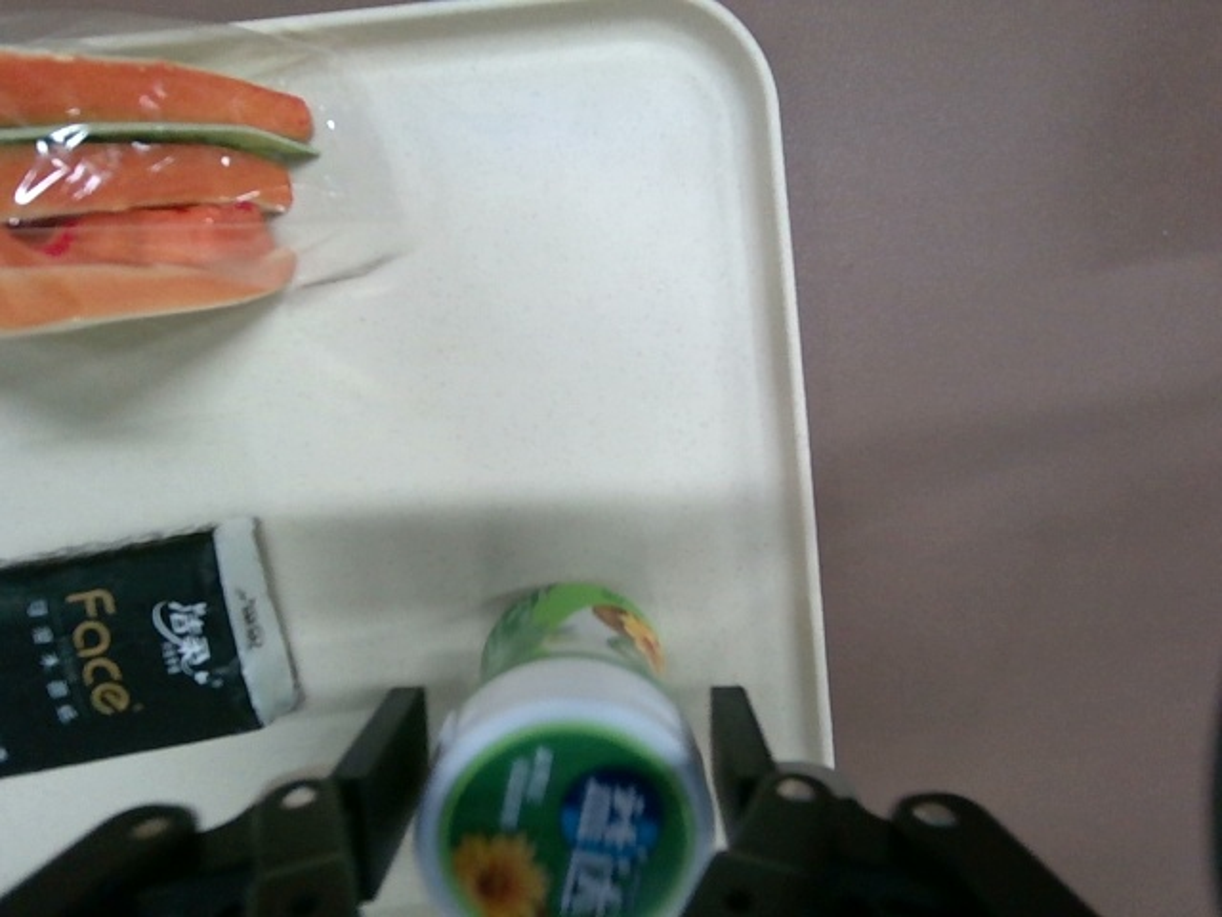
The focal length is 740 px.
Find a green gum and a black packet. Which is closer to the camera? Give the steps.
Green gum: at (566, 784), depth ≈ 12.8 cm
Black packet: at (136, 648), depth ≈ 17.7 cm
Depths: 12.8 < 17.7
Answer: green gum
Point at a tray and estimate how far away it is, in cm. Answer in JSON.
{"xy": [573, 362], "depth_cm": 20.3}
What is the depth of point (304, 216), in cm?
19.4
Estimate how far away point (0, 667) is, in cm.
17.7
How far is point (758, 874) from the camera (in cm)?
8.0
